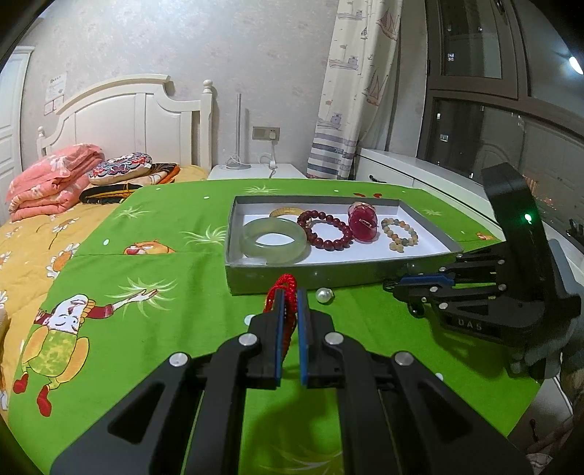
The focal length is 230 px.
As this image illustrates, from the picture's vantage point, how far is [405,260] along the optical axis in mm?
211

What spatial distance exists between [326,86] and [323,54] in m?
0.36

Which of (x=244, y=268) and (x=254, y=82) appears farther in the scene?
(x=254, y=82)

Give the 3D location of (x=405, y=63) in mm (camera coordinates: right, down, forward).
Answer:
(589, -913, 781)

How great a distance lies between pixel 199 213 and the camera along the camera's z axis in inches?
13.16

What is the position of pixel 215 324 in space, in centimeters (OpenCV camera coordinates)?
(-6.1, 6.7, 16.4)

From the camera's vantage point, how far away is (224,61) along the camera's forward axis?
1009 millimetres

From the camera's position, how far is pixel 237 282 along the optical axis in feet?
0.61

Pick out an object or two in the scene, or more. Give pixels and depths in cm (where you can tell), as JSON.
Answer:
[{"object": "gold bangle", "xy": [287, 211]}, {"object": "jade bangle", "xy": [274, 241]}, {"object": "dark red bead bracelet", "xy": [325, 230]}, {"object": "green cloth", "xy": [164, 227], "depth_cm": 28.7}, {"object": "pale mixed-bead bracelet", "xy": [400, 234]}, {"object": "grey tray", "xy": [329, 274], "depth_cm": 20.0}]

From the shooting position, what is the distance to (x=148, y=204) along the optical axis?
35.7cm

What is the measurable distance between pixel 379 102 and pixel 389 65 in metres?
0.20

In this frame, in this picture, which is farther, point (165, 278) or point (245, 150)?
point (245, 150)

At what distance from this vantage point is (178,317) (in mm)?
163

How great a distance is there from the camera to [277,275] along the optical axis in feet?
0.62

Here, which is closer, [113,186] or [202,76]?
[113,186]

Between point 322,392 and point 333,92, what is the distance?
127.5cm

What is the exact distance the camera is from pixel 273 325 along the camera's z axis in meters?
0.08

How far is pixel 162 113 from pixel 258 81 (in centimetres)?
61.8
